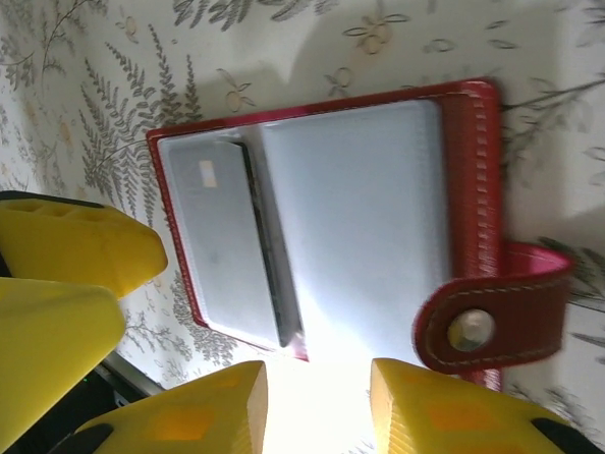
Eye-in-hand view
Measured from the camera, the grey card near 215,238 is 17.4 centimeters away.
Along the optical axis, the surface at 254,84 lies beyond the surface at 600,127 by 6.2 centimeters.
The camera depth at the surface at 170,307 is 25.2 centimeters.
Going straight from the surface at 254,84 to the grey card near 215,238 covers 6.7 centimeters.
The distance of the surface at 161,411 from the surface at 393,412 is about 4.1 centimeters.
